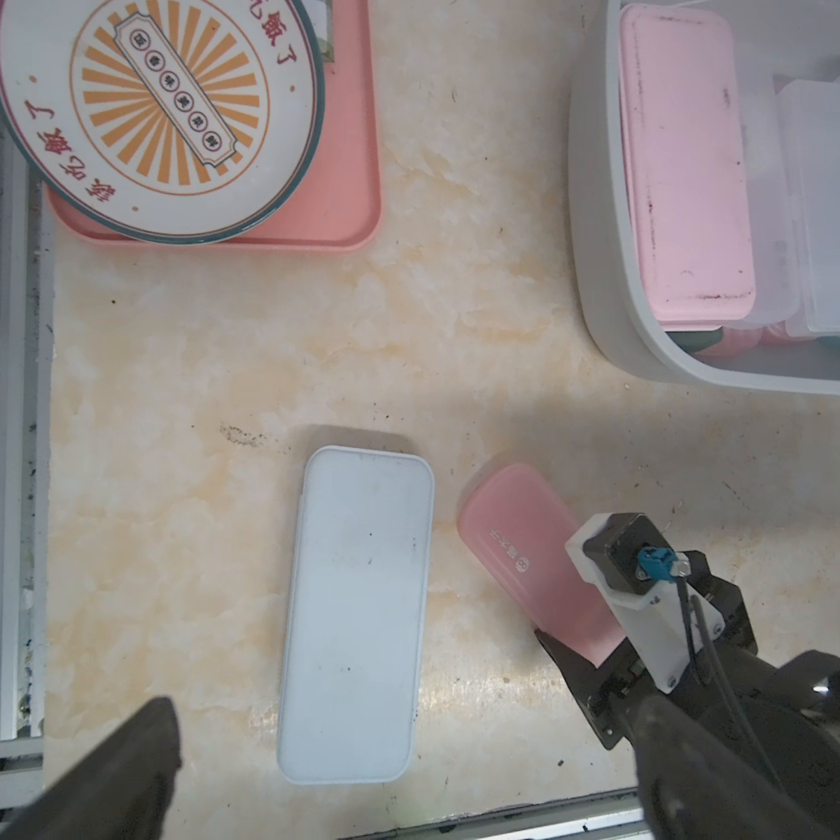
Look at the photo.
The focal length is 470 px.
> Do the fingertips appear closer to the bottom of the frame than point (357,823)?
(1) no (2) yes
1
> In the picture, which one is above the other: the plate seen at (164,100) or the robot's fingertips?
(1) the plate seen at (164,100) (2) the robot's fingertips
1
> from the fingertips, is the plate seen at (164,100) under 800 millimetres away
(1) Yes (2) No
1
